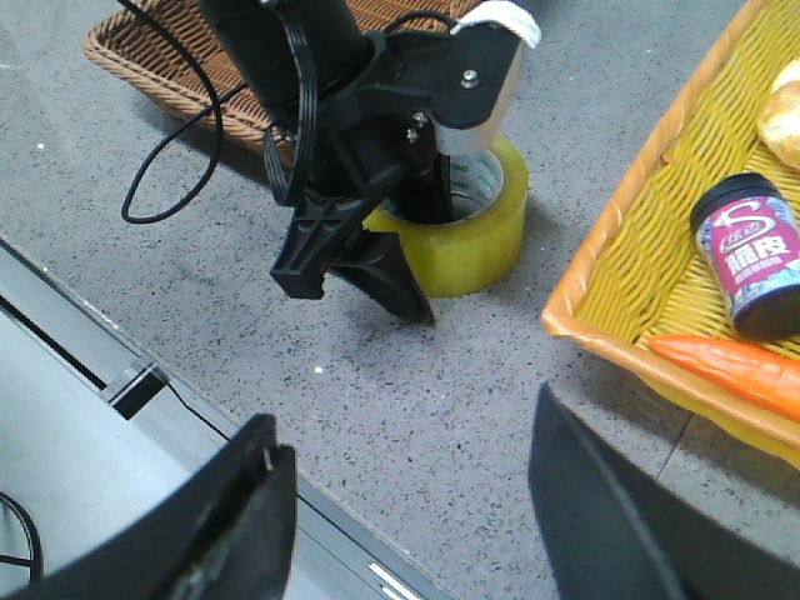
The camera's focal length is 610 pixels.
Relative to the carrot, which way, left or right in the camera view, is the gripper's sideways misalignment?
Left.
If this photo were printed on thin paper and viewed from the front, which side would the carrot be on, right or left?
Right.
